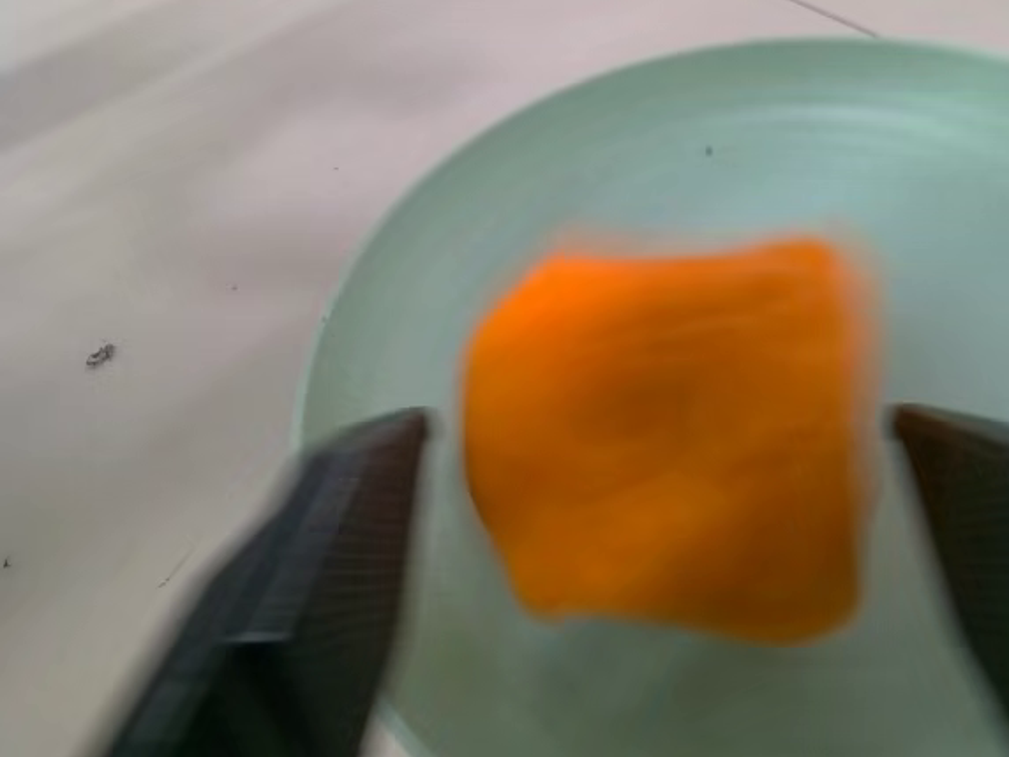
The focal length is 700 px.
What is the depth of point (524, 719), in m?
0.10
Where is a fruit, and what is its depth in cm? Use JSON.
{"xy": [672, 436], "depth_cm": 9.0}
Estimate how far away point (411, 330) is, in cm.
15.7
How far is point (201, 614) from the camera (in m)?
0.06
